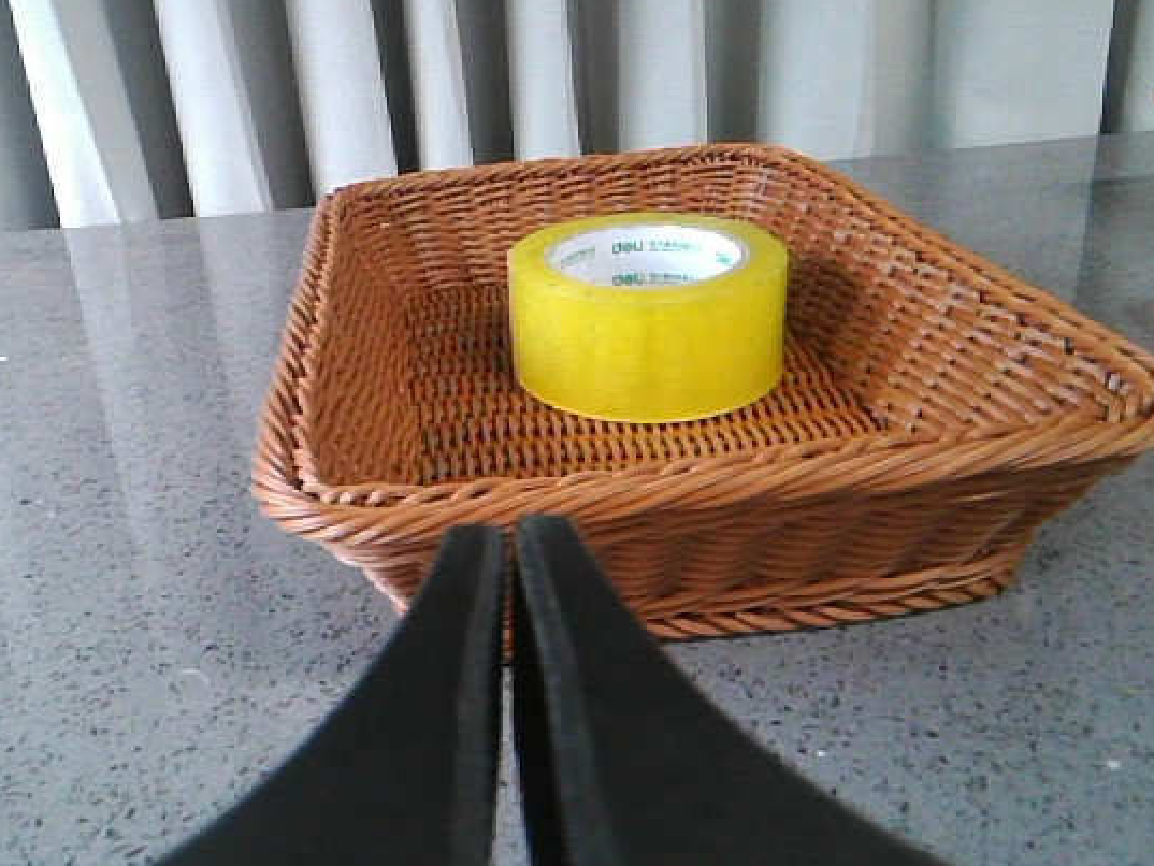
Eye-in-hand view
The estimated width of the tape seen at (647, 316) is 10.4 cm.
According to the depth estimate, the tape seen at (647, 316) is 37.0 cm from the camera.
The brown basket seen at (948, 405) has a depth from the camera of 35.0 cm.
